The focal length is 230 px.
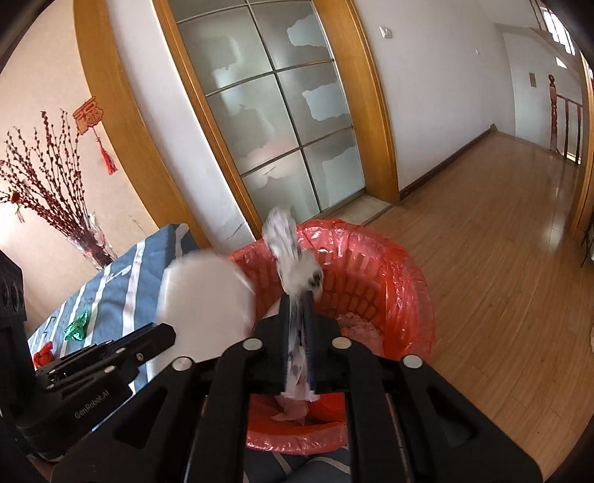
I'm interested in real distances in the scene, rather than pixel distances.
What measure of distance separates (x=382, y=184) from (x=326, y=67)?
35.67 inches

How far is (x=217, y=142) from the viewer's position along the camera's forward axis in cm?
82.4

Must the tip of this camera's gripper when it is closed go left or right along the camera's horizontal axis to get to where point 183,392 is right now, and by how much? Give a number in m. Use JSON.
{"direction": "left", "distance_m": 0.035}

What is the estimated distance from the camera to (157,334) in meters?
0.13

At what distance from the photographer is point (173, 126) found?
2.359ft

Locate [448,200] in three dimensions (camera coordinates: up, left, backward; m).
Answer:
(0.298, -1.102, -1.383)

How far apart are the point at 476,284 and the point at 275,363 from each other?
1196mm

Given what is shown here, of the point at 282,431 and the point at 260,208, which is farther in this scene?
the point at 260,208

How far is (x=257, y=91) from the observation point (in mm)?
1056

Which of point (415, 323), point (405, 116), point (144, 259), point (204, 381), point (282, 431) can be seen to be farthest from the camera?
point (405, 116)

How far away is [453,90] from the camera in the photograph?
138.0 cm

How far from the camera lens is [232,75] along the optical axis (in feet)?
3.11

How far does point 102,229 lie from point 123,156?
12.87 inches

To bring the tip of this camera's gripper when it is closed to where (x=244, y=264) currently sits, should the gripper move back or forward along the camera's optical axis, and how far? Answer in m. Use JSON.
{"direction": "forward", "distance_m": 0.195}

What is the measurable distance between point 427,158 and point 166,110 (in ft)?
5.86

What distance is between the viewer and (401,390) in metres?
0.06

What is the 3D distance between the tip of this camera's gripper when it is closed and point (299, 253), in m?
0.03

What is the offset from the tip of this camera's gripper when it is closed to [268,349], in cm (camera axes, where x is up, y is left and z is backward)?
(-0.4, 1.2, 5.1)

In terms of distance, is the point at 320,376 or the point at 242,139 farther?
the point at 242,139

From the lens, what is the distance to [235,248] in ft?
3.59

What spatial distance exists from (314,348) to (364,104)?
59.04 inches

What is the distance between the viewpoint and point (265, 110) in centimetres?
113.0

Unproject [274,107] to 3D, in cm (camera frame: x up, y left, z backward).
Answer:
(76.1, 12.7, -114.5)

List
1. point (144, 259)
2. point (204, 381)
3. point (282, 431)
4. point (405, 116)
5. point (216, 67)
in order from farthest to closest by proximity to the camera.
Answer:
point (405, 116) → point (216, 67) → point (144, 259) → point (282, 431) → point (204, 381)

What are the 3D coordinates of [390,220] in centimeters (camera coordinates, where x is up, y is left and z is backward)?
(14.2, -62.6, -143.1)

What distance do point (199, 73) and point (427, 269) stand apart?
1.55 metres
